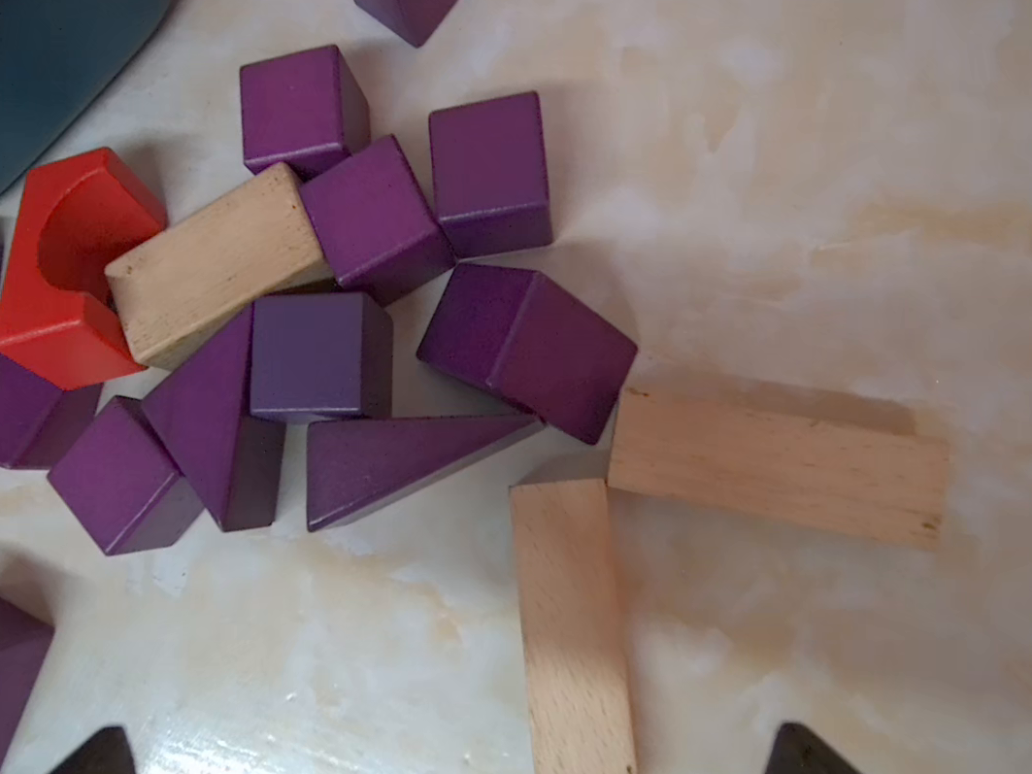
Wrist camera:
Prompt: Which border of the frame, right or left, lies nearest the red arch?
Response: left

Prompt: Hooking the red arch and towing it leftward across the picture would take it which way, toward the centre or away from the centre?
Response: away from the centre

